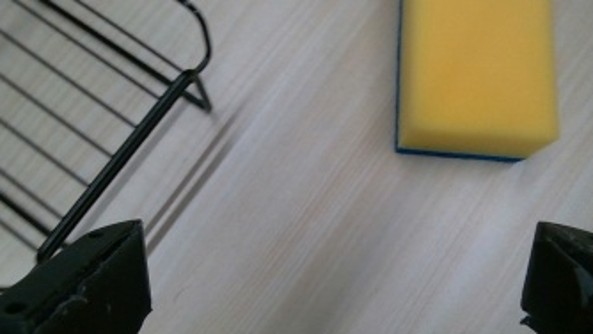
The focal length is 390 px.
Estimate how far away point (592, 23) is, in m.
0.228
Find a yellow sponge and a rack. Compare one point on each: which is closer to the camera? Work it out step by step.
Yellow sponge: at (476, 107), depth ≈ 17.8 cm
Rack: at (57, 61), depth ≈ 22.6 cm
Comparison: 17.8 < 22.6
Closer to the camera: yellow sponge
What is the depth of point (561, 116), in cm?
21.5
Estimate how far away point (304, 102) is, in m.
0.219
